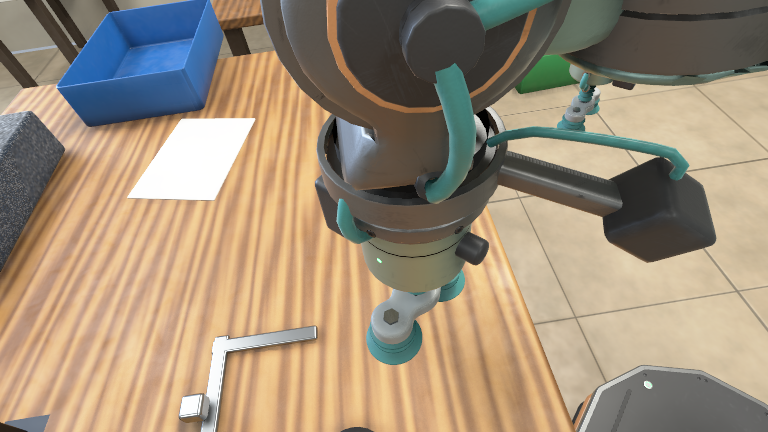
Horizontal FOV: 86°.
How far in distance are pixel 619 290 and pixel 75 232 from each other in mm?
1704

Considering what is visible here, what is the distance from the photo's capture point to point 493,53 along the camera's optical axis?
0.088 meters

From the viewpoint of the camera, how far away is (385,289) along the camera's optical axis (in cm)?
74.3

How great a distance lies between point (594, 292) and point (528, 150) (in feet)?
2.672

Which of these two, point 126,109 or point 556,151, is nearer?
point 126,109

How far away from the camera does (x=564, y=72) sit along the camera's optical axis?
231.3 cm

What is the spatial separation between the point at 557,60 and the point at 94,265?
2293 millimetres

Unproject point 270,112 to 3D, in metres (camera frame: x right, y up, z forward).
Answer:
(-0.313, 0.286, 1.133)

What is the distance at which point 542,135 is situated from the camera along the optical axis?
127 mm

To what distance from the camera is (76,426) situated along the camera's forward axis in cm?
63.8

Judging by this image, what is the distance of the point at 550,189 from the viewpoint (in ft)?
0.447

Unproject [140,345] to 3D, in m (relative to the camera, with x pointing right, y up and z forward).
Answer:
(-0.425, -0.226, 0.716)

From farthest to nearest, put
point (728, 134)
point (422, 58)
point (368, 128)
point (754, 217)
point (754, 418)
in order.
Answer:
point (728, 134) → point (754, 217) → point (754, 418) → point (368, 128) → point (422, 58)

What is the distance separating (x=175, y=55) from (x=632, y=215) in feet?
5.194

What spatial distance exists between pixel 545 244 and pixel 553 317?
12.95 inches

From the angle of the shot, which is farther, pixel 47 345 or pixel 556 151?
pixel 556 151

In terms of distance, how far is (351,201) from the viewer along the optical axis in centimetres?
13.7

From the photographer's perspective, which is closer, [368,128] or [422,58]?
[422,58]

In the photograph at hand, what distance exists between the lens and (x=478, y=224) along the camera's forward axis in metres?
0.819

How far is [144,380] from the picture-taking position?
2.215 feet

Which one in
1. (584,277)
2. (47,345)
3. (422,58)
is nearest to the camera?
(422,58)

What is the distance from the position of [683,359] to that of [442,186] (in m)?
1.654

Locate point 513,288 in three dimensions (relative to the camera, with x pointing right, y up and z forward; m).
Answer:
(0.228, -0.127, 0.721)
